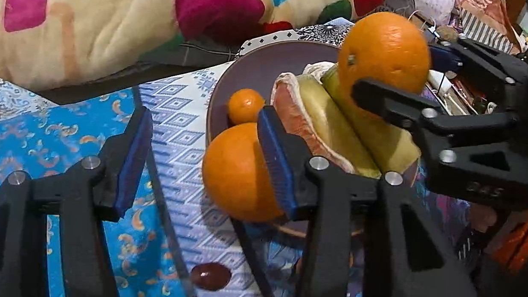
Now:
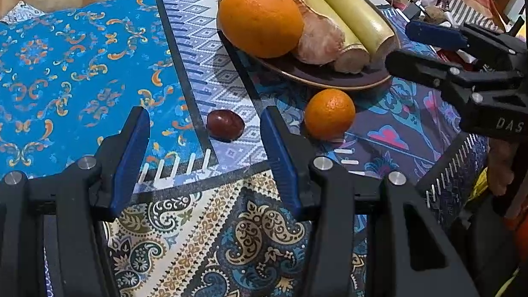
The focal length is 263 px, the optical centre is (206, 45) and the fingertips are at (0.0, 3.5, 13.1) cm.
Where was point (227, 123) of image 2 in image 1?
[213, 276]
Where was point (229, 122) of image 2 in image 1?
[214, 277]
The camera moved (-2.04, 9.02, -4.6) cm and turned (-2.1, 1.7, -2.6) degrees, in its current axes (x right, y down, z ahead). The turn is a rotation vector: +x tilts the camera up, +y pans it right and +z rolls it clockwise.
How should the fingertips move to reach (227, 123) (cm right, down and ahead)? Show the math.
Same point in image 1: (213, 276)
Lens distortion: too large to triangulate
Depth by eye ~ 16.6 cm
Right of the camera ~ 1.4 cm
Down from the camera ~ 5.1 cm
From the fingertips = (right, down, depth) - fingertips = (1.4, 5.1, 16.6) - (0.0, 3.5, 13.1) = (1.4, 1.6, 3.5) cm
Would the fingertips close on that exact spot? no
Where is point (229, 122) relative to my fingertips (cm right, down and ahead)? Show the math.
Same point in image 1: (214, 277)
Lens distortion: too large to triangulate
Depth by eye ~ 16.7 cm
Right of the camera = (x - centre x) * depth / focal length = (229 - 206) * 16.7 / 263 = 1.5 cm
Down from the camera = (y - centre y) * depth / focal length = (122 - 45) * 16.7 / 263 = 4.9 cm
From the fingertips = (right, down, depth) - fingertips = (1.5, 4.9, 16.7) - (0.0, 3.5, 13.1) = (1.5, 1.4, 3.6) cm
Would the fingertips close on that exact spot? no
